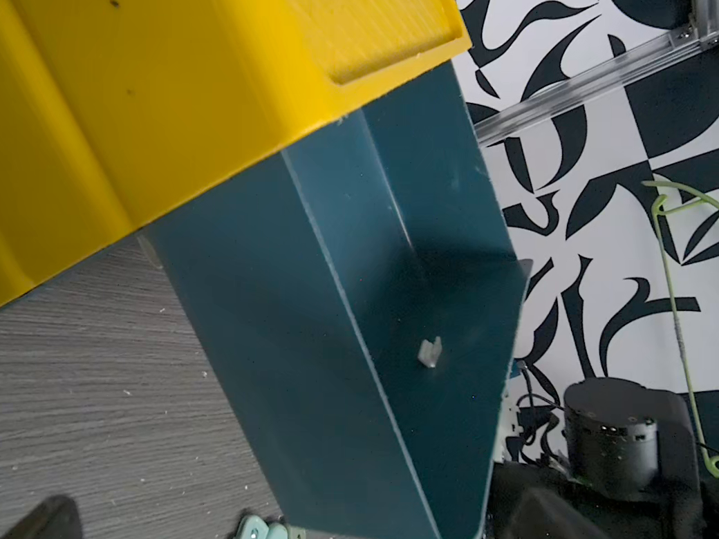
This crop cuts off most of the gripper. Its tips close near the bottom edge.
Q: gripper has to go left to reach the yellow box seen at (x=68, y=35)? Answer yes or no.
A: Yes.
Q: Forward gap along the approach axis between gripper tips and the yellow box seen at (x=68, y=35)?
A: Around 74 millimeters.
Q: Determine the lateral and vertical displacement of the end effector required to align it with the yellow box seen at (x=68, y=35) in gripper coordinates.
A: Left 59 millimeters / up 82 millimeters.
